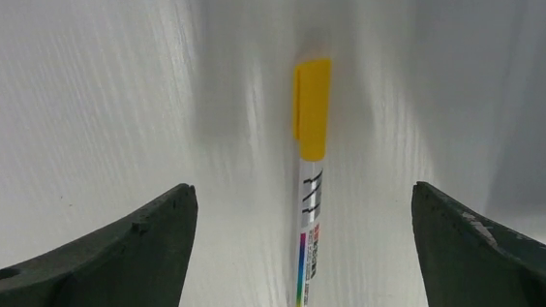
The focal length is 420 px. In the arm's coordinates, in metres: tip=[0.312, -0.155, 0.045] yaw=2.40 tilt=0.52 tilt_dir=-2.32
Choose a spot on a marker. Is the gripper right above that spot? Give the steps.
Marker: pixel (311, 99)
Going straight down, the gripper lands at: (302, 161)
Offset right in the picture: about 0.004 m
Offset up in the picture: about 0.027 m
Picture right, in the arm's axes = (cos(yaw), sin(yaw)) = (cos(2.40), sin(2.40)) = (-0.737, 0.675)
Picture up, in the arm's axes = (-sin(yaw), cos(yaw)) = (-0.675, -0.737)
Move = offset right * picture right + offset up * picture up = 0.004 * (-0.737, 0.675) + 0.027 * (-0.675, -0.737) = (-0.021, -0.017) m
New position = tip + move = (0.312, -0.155) + (-0.021, -0.017) = (0.291, -0.172) m
Length of the move = sqrt((-0.021)^2 + (-0.017)^2) = 0.027 m
Lined up (within 0.02 m)? 0.027 >= 0.02, so no
